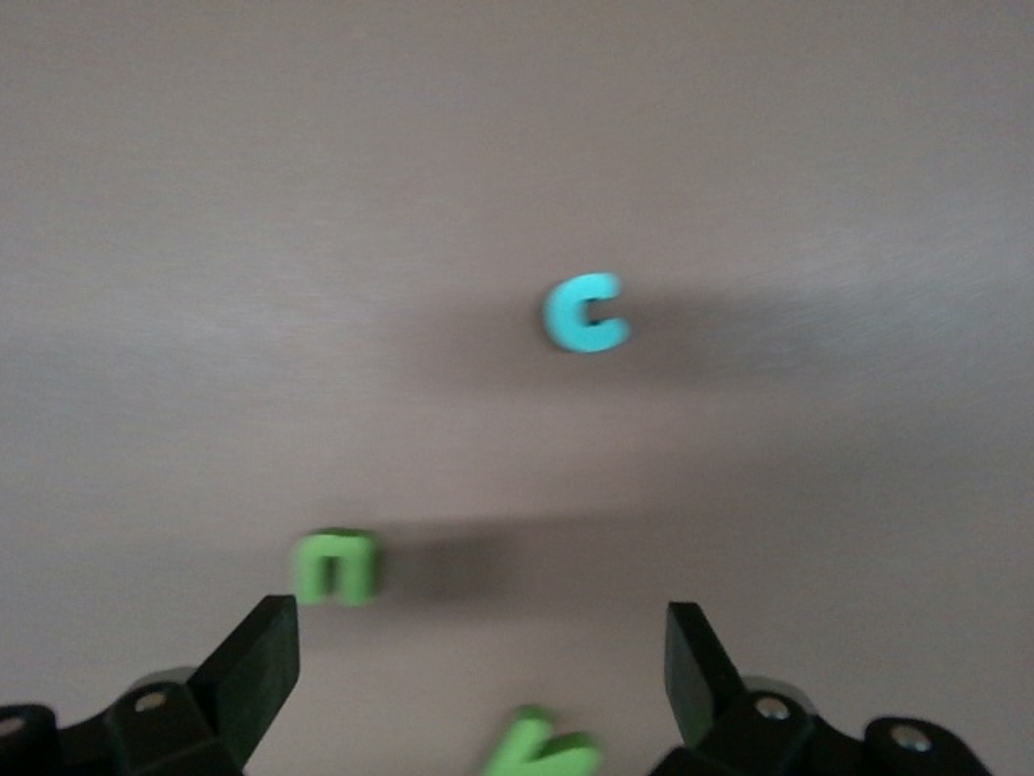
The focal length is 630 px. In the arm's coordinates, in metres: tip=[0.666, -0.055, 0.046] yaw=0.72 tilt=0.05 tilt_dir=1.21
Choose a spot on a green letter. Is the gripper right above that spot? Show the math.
Green letter: at (336, 568)
Spot straight below the gripper: (486, 566)
Gap right in the image: about -0.050 m
Gap up in the image: about 0.000 m
Image right, in the arm's axes = (cos(yaw), sin(yaw)) = (cos(0.72), sin(0.72)) = (0.752, 0.659)
Image up, in the arm's axes = (-sin(yaw), cos(yaw)) = (-0.659, 0.752)
Move = gap right * image right + gap up * image up = -0.050 * (0.752, 0.659) + 0.000 * (-0.659, 0.752) = (-0.038, -0.033) m
Goal = tip + move = (0.666, -0.055) + (-0.038, -0.033) = (0.628, -0.088) m
Distance to move = sqrt((-0.038)^2 + (-0.033)^2) = 0.050 m
Lined up (within 0.02 m)? 0.050 >= 0.02, so no
